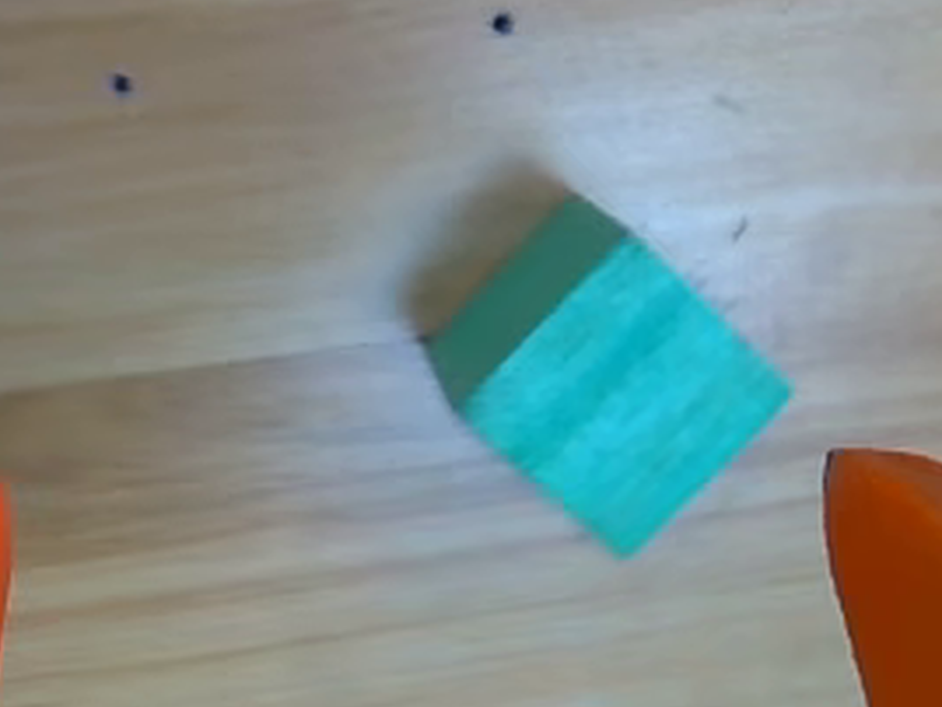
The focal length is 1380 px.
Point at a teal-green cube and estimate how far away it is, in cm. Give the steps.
Pixel: (586, 358)
Opposite edges: (497, 273), (705, 481)
Span in the image = sqrt((705 - 497)^2 + (481 - 273)^2) = 294 px
Real span: about 5.1 cm
Depth = focal length * real span / span in the image = 1380 * 5.1 / 294 = 23.9 cm
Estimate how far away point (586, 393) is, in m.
0.220
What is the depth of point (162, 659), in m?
0.275
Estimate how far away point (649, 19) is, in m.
0.241
